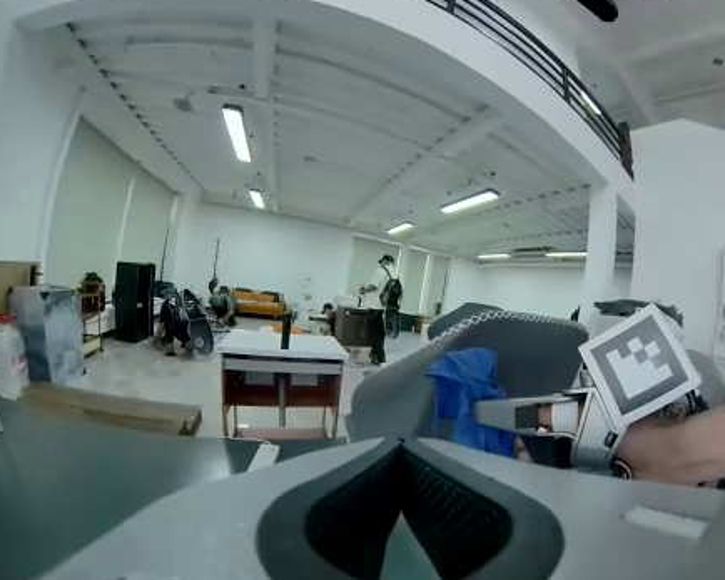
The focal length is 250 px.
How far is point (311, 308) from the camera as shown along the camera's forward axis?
537.8 cm

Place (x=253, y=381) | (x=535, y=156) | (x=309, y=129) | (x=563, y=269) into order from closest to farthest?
(x=253, y=381) → (x=535, y=156) → (x=309, y=129) → (x=563, y=269)

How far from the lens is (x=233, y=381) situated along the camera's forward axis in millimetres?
1311

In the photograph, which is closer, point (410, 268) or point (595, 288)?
point (595, 288)

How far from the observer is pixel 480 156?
2.69 m

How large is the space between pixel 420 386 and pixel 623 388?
0.736 feet

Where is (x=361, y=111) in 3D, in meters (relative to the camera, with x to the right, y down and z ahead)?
(-0.047, -1.841, 2.361)

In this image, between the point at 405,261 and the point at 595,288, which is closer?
the point at 595,288

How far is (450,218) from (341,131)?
283.9 cm

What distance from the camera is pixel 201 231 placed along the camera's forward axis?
491.4 centimetres

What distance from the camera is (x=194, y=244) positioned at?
4.89 m

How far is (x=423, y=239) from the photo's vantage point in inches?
208.37

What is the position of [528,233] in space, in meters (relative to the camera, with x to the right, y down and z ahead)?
(3.309, -1.228, 4.442)

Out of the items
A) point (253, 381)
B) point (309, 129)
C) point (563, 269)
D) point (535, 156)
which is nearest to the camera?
point (253, 381)

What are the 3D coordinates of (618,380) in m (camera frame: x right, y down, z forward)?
(0.159, 0.053, 0.105)

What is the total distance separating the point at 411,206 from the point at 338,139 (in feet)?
7.25

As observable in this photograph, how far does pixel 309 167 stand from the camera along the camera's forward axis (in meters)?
3.91

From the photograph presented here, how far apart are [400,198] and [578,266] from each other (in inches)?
151.98

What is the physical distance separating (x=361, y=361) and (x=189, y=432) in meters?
2.58

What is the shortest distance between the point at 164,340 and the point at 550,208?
568.6 cm

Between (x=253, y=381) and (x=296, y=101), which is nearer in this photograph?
(x=253, y=381)

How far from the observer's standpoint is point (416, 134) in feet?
8.46

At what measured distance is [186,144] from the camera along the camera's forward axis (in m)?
3.29
